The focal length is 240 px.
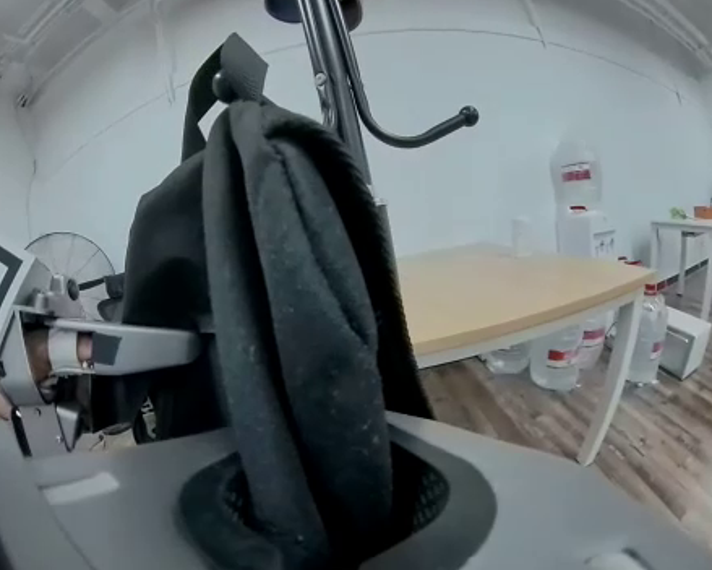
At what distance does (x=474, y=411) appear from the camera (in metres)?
1.079

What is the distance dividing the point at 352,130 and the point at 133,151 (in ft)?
5.989

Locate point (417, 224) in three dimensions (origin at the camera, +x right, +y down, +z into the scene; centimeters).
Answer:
(33.9, -33.0, 131.2)

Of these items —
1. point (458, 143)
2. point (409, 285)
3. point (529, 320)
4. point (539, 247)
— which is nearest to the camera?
point (529, 320)

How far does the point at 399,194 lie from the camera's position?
127.3 cm

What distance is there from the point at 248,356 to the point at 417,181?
137.2cm

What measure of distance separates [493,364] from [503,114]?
147.3cm

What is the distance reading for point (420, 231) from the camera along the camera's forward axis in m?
1.320

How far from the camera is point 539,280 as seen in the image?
1.855ft

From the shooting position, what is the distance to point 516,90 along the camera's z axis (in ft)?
3.735

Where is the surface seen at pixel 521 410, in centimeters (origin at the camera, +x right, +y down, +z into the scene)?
(82.8, 61.5, 101.5)

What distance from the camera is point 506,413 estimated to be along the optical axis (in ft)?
3.352

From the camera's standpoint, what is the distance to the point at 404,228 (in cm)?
131.4

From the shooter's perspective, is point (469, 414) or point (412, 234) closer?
point (469, 414)

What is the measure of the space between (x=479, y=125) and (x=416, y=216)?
669 millimetres

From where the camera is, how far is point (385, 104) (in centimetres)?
116.2

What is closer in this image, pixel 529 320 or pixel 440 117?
pixel 529 320

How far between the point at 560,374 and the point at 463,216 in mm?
997

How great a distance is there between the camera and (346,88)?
19.7 cm

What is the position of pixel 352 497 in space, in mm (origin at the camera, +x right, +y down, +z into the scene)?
(0, 72, 68)

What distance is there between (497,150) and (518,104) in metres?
0.371

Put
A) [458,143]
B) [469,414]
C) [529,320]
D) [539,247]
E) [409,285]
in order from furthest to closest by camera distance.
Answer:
[539,247] → [458,143] → [469,414] → [409,285] → [529,320]
